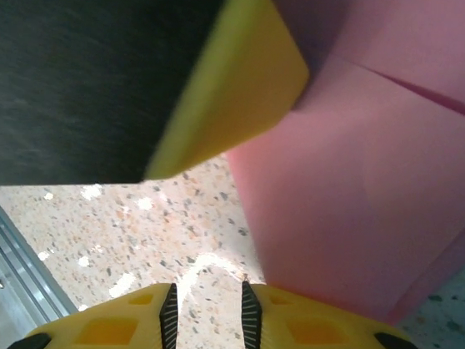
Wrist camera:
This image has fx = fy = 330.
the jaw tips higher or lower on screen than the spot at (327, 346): higher
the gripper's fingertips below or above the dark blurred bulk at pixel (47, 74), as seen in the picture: below
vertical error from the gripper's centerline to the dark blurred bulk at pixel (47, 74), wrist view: up by 6.6 cm
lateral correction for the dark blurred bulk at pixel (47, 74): left by 2.2 cm
